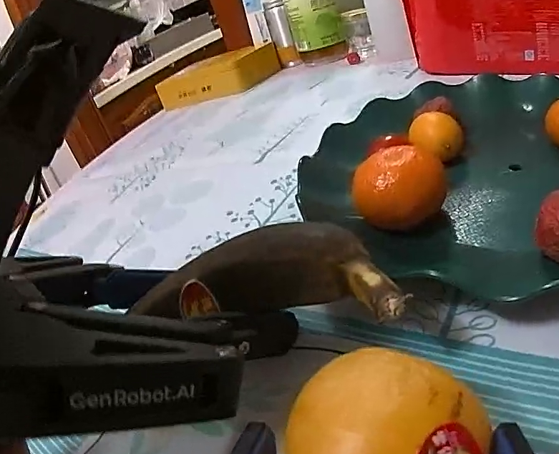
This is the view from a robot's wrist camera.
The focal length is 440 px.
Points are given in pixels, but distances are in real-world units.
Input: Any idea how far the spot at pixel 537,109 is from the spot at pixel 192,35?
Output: 170.2 cm.
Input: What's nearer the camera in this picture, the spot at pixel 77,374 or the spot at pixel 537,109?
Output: The spot at pixel 77,374.
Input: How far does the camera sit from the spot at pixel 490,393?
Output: 12.7 cm.
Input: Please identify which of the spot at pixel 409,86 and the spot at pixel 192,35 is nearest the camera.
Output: The spot at pixel 409,86.
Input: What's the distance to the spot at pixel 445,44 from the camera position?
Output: 38.2 cm.
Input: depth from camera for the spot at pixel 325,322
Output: 18.4 cm.
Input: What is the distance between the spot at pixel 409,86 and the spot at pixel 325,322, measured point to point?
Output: 30.7 cm.
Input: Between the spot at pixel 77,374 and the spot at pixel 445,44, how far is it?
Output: 41.4 cm.
